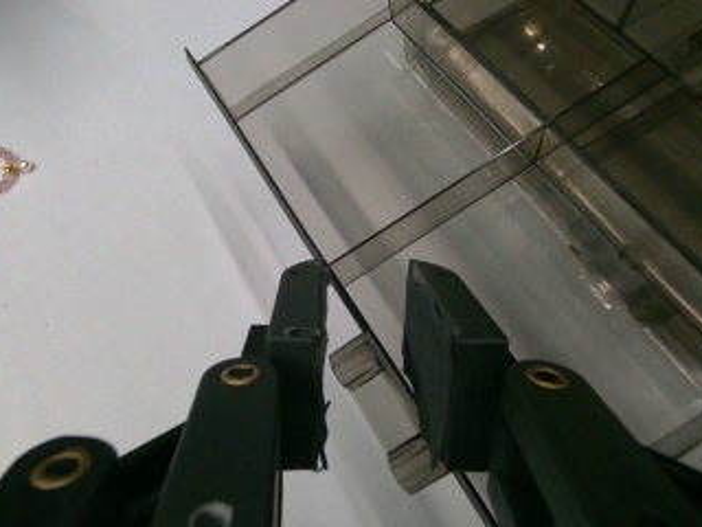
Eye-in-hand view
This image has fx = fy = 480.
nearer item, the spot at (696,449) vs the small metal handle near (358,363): The small metal handle near (358,363)
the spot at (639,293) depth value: 5.3 inches
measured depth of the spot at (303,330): 3.0 inches
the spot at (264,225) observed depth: 7.1 inches
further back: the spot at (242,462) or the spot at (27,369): The spot at (27,369)
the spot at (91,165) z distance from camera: 8.0 inches
